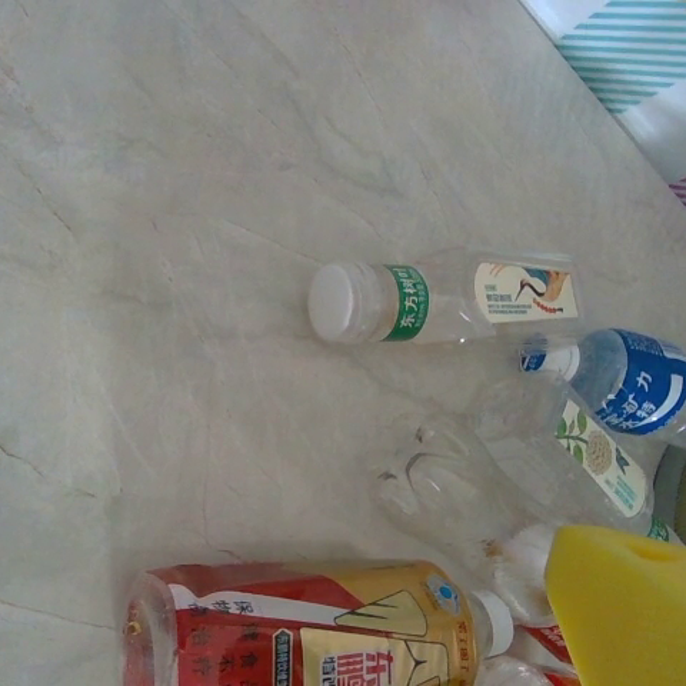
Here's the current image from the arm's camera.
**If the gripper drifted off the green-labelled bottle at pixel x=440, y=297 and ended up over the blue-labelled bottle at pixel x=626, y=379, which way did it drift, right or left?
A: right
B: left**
A

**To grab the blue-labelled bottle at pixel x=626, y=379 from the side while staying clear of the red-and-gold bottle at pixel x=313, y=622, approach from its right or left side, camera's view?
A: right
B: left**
A

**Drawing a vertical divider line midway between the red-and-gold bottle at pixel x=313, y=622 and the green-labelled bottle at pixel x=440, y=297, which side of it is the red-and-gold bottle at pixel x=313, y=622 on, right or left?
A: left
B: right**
A

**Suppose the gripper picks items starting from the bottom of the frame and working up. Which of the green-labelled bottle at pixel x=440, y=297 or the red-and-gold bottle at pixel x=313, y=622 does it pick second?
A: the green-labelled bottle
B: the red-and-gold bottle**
A

